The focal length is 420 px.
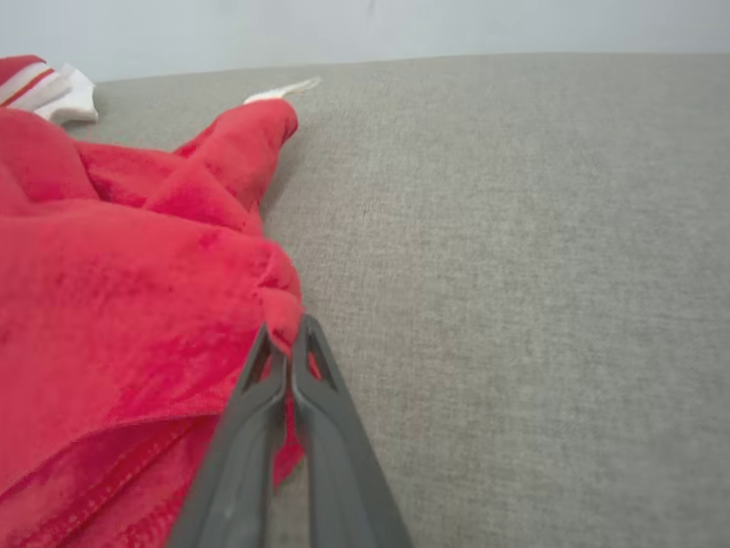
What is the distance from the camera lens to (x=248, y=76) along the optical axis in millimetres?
299

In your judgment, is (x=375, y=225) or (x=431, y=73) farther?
(x=431, y=73)

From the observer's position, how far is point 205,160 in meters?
0.15

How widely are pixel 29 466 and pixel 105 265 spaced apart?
0.189 ft

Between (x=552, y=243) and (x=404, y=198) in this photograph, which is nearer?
(x=552, y=243)

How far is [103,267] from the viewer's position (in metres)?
0.11

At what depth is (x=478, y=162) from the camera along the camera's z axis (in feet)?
0.65

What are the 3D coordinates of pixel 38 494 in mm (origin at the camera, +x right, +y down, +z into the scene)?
(-81, 55, 87)

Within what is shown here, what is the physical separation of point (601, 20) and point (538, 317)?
427 mm

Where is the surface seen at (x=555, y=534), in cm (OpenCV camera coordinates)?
(4.5, 6.2, 9.8)

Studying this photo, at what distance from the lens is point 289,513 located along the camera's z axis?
9.8 cm

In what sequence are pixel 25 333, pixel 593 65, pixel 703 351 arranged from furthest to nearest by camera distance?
pixel 593 65 → pixel 703 351 → pixel 25 333

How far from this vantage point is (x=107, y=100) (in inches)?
11.12

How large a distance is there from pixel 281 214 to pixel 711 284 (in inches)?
6.01

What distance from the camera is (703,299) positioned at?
0.14 meters

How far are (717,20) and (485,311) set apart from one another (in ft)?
1.54

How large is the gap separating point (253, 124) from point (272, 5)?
0.36m

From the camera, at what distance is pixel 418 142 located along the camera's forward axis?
0.696 ft

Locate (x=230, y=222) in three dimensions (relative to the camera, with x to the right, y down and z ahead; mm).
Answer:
(-47, -18, 143)

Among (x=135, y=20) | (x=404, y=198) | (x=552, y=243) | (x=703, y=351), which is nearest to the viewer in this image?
(x=703, y=351)

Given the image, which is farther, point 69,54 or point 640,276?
point 69,54

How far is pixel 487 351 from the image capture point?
0.427ft

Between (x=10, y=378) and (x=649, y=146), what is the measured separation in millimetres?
259
